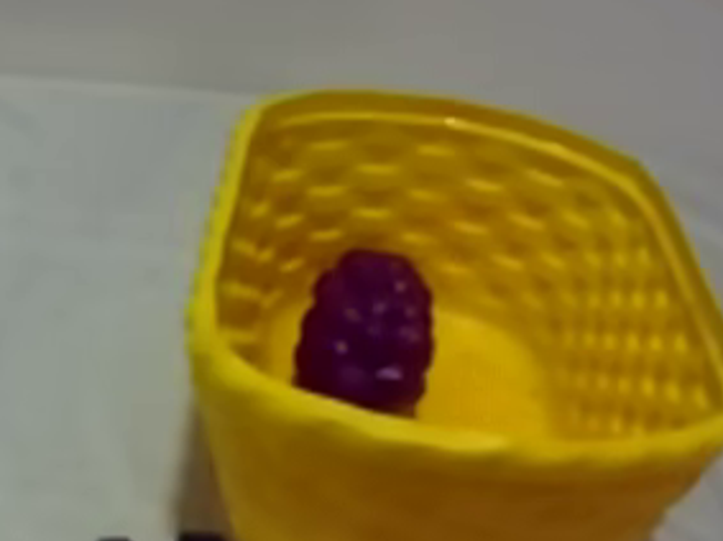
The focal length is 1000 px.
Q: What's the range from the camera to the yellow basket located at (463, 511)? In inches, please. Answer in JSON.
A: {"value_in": 10.7}
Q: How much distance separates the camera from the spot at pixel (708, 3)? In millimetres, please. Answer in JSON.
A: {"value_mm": 641}
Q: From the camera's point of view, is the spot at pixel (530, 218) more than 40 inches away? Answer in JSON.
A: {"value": false}
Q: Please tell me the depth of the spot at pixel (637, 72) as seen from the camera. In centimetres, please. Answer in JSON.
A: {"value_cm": 66.6}
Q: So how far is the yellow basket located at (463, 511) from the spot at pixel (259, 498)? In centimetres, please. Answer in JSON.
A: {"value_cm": 6.3}
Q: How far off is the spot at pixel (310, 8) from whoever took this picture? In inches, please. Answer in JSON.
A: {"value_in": 24.7}
